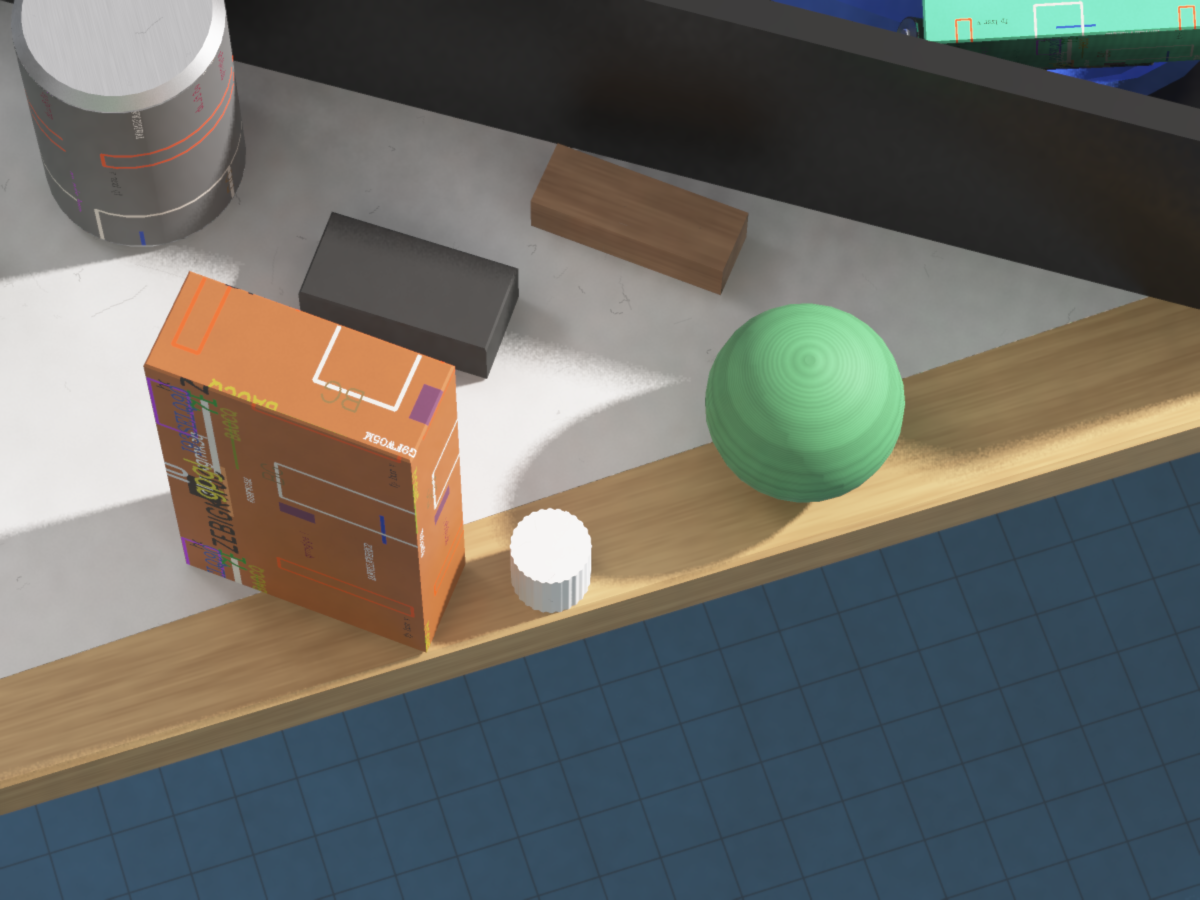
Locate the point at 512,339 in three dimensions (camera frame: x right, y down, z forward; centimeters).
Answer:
(-3.2, -4.0, 148.0)

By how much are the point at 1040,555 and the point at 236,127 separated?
89.4cm

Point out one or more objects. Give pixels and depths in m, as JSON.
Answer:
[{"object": "block", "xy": [639, 219], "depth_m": 1.478}, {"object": "cap", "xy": [550, 560], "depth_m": 1.415}]

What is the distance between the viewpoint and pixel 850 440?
4.602ft

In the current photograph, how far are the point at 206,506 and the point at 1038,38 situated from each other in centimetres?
32.7

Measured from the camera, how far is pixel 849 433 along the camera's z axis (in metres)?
1.40

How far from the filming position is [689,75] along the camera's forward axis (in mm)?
1438

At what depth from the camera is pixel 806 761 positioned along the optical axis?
221.1 centimetres

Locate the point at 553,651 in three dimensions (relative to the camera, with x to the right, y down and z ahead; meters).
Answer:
(-0.025, 0.110, 2.236)

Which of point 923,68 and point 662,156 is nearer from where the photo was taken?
point 923,68

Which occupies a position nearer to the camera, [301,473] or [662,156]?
[301,473]

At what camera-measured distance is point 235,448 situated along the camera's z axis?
52.16 inches

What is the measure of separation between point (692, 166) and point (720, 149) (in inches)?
0.82

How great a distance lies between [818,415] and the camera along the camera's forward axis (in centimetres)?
139.7

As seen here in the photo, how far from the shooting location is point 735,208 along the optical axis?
1480 millimetres

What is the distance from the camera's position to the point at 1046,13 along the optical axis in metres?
1.40

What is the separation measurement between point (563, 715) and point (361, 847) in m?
0.13

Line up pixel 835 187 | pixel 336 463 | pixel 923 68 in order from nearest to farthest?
pixel 336 463
pixel 923 68
pixel 835 187
